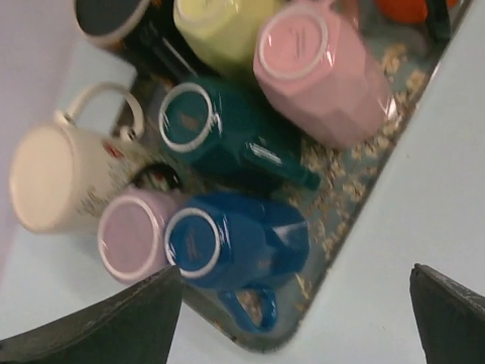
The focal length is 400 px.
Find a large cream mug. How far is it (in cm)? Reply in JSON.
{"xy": [69, 168], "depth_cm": 33.2}
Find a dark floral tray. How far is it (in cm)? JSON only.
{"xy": [404, 49], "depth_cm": 33.0}
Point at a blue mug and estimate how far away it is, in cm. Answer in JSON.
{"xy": [230, 241], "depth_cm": 26.4}
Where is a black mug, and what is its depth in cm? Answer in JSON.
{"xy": [122, 17], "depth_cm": 30.9}
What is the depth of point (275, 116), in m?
0.323
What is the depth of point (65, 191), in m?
0.333
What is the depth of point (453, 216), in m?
0.311
